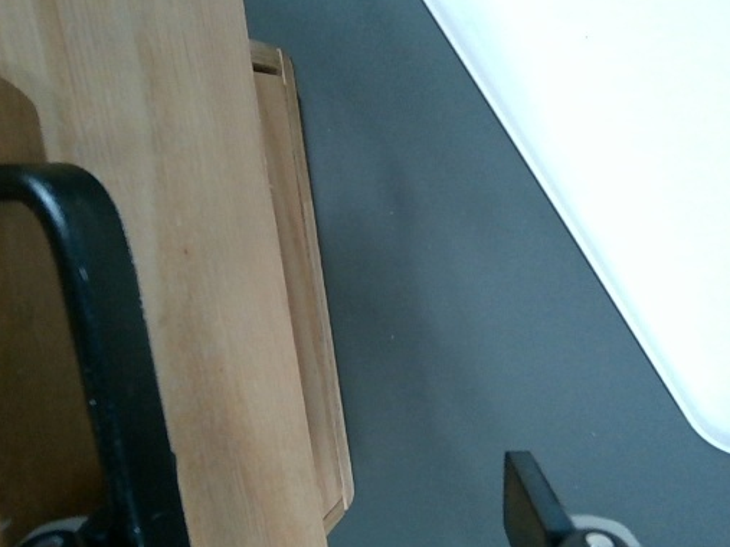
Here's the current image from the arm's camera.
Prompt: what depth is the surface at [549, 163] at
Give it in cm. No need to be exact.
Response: 32 cm

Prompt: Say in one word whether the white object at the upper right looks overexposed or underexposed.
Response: overexposed

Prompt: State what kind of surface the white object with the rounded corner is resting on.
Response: a dark grey surface

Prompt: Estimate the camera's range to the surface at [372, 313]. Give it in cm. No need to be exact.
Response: 40 cm

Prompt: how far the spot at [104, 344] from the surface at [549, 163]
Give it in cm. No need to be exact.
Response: 28 cm

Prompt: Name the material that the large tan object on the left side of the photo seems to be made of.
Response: light wood

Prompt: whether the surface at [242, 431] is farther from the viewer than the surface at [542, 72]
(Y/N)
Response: N

